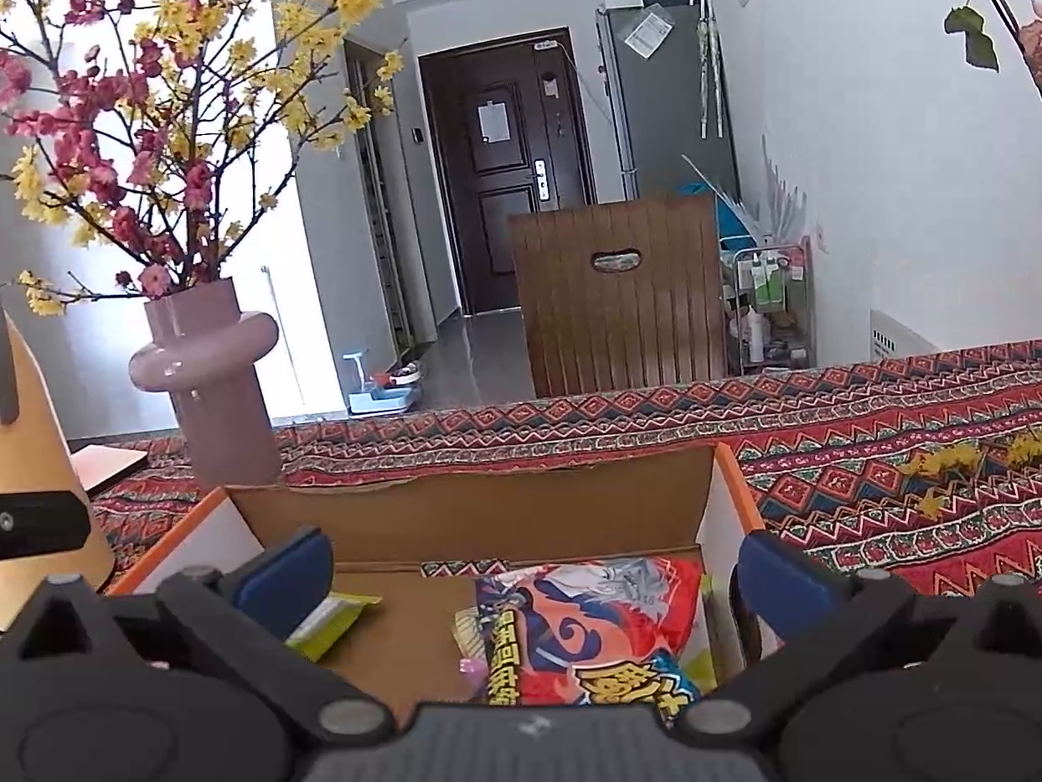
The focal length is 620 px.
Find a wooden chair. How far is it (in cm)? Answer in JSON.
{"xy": [621, 294], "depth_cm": 113.7}
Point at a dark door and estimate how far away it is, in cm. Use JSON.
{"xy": [512, 177], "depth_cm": 461.2}
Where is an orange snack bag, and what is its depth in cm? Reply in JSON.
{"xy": [595, 629], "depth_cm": 20.2}
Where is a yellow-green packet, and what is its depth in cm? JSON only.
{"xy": [336, 617], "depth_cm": 31.2}
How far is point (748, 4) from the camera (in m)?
1.889
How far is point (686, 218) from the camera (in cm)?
108.2
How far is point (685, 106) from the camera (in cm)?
270.2
